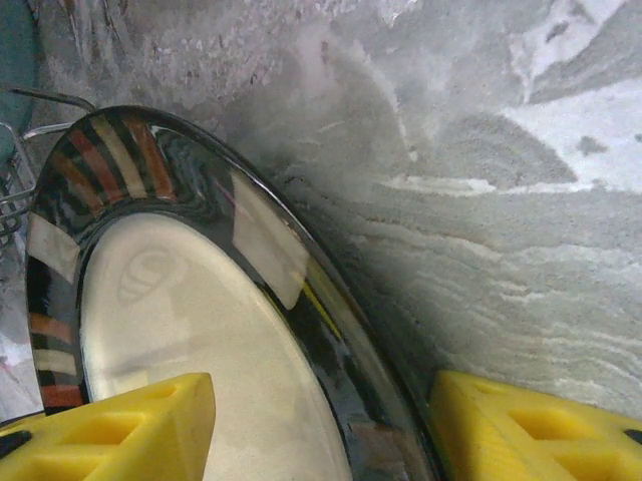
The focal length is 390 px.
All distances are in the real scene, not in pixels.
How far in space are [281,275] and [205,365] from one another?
0.231 ft

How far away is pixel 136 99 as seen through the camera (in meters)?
0.151

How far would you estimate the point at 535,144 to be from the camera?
0.071 m

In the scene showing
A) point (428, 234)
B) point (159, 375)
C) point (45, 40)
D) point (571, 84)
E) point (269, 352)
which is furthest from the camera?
point (45, 40)

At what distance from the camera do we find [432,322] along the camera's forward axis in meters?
0.091

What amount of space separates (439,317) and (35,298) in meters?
0.183

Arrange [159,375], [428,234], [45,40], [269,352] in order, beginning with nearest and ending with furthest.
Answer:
[428,234] → [269,352] → [159,375] → [45,40]

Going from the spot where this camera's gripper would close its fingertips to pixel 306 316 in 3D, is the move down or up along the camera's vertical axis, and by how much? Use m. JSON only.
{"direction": "up", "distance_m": 0.019}

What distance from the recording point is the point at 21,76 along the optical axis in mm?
190

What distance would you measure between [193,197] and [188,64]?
0.054 meters

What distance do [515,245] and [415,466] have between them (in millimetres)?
47

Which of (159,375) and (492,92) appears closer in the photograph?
(492,92)

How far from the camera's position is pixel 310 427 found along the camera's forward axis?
0.349ft

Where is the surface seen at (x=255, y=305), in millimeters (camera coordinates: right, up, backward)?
(-19, -18, -110)

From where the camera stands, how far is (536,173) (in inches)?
2.81

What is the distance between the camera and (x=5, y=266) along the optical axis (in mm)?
334

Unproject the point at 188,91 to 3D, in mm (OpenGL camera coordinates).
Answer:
(-45, 50, -131)

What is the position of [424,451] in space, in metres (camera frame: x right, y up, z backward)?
(0.019, -0.039, -0.073)

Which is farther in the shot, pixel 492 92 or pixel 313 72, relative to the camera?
pixel 313 72

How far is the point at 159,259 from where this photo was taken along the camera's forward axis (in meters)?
0.137

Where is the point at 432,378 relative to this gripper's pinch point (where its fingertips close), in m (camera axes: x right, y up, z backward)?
(0.025, 0.003, 0.000)

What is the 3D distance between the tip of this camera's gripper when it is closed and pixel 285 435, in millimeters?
33

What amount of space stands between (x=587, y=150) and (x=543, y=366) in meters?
0.042

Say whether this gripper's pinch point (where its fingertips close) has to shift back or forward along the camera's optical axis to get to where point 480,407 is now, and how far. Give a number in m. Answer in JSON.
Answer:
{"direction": "back", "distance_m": 0.023}

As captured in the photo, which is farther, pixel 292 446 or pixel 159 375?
pixel 159 375

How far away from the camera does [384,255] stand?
0.312 feet

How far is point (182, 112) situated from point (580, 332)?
13.0cm
